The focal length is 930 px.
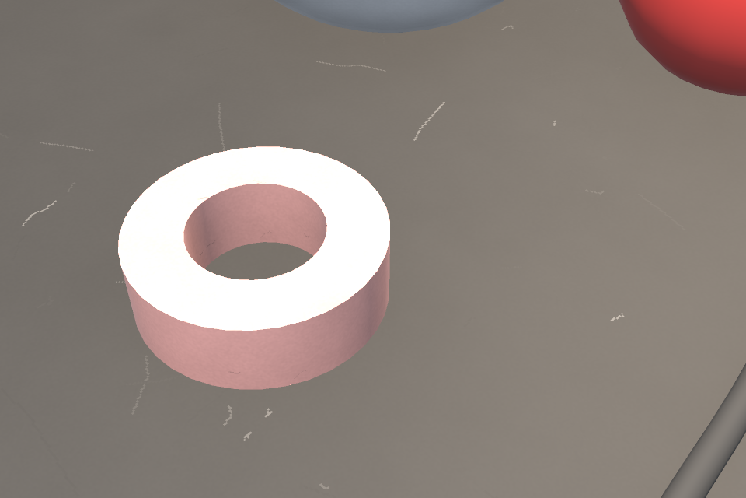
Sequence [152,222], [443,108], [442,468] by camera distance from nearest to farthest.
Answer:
[442,468]
[152,222]
[443,108]

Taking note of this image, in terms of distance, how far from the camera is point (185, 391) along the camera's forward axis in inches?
7.88

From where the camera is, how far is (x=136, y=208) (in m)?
0.21

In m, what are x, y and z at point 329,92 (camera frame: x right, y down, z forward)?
(-0.013, -0.047, 0.281)

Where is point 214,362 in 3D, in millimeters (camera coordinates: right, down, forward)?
(-33, 24, 195)

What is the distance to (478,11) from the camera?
28.7 cm

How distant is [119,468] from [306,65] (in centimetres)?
14.9

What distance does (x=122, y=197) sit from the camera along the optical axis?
9.71 inches

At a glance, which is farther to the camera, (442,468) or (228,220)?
(228,220)

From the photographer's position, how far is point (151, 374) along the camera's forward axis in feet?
0.67

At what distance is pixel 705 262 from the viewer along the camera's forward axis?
0.23m

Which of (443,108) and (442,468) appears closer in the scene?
(442,468)

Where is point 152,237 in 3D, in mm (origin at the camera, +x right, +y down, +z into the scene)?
(-49, -2, 207)

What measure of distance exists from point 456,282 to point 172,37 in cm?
14.0

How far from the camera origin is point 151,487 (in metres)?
0.18

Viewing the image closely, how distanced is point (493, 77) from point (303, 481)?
0.15 m

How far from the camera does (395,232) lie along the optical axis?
237 millimetres

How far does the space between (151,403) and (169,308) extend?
2.2 centimetres

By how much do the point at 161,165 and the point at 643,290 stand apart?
131 millimetres

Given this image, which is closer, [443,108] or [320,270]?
[320,270]

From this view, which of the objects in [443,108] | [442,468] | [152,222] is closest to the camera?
[442,468]

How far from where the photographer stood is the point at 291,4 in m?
0.28
